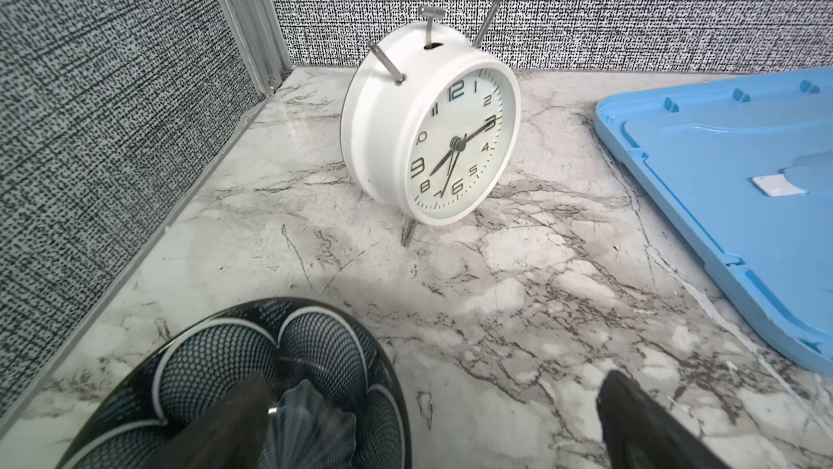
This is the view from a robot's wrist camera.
Query: What's the distance between the gripper's fingertips and the black patterned plate at pixel (184, 375)?
(A) 11cm
(B) 23cm
Result: A
